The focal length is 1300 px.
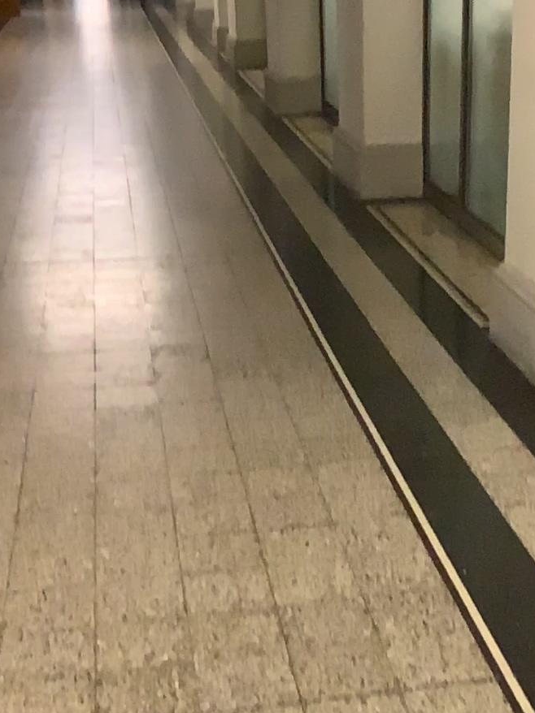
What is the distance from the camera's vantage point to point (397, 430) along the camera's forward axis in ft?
12.9

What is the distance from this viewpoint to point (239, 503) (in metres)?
3.46

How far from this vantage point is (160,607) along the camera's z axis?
295 centimetres

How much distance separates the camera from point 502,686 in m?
2.57

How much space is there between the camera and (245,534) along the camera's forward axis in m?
3.29

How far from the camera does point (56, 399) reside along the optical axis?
14.1 ft
